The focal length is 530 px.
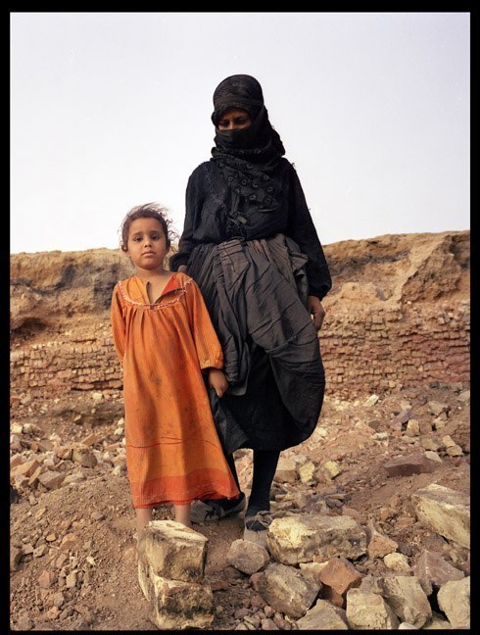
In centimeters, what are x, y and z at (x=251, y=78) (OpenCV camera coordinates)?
(5, -116, 260)

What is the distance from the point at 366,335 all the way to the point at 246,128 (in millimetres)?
6206

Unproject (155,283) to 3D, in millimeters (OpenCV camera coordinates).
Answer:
(-390, -156, 2453)

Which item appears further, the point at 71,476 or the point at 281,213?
the point at 71,476

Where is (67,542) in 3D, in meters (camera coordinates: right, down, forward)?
(-0.89, 1.16, 2.75)

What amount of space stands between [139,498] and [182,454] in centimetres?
27

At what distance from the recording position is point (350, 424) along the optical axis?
6906 millimetres

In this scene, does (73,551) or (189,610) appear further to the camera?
(73,551)

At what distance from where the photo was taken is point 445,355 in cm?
832

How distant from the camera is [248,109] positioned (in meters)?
2.57

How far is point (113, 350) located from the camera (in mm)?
8516

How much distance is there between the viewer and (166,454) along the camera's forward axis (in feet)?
7.74

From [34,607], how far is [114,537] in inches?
19.3

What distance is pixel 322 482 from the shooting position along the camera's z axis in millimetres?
4215

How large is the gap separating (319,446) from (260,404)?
140 inches

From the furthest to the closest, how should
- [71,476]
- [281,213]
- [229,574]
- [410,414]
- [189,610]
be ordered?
[410,414], [71,476], [281,213], [229,574], [189,610]

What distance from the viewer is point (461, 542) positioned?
2.46m

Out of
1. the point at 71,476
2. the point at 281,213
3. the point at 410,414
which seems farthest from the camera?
the point at 410,414

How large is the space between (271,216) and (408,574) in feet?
5.76

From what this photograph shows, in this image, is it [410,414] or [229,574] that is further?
[410,414]

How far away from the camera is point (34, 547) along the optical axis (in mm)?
2869

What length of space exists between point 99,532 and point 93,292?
6.92 metres

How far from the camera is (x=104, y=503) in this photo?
10.2ft
